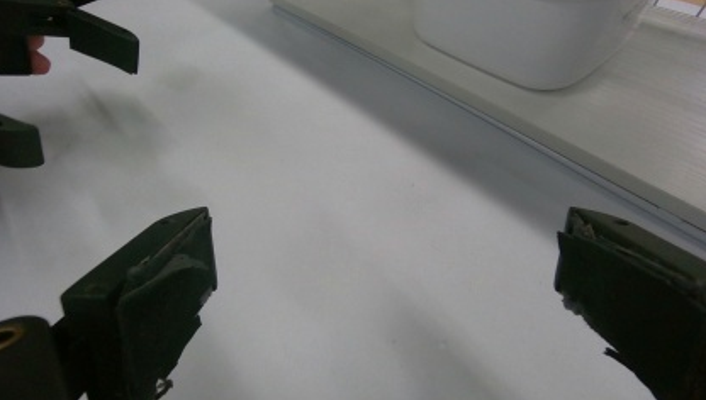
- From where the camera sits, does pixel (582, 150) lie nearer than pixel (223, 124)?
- Yes.
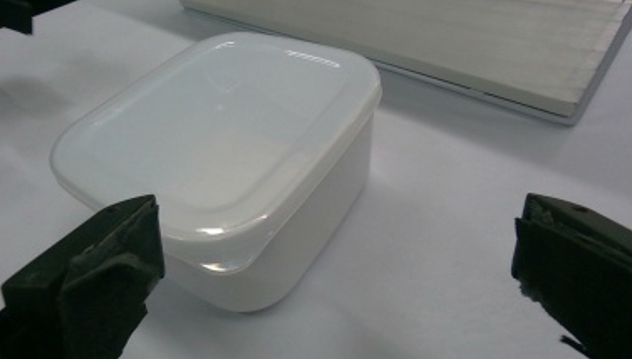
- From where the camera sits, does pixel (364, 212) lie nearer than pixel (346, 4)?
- Yes.
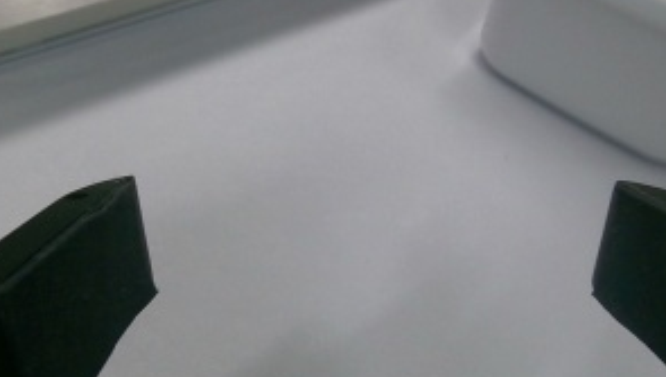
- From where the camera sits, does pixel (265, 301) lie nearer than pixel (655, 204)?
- No.
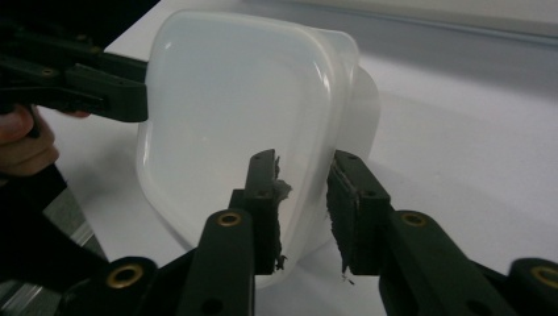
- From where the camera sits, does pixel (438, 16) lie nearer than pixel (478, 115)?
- No.
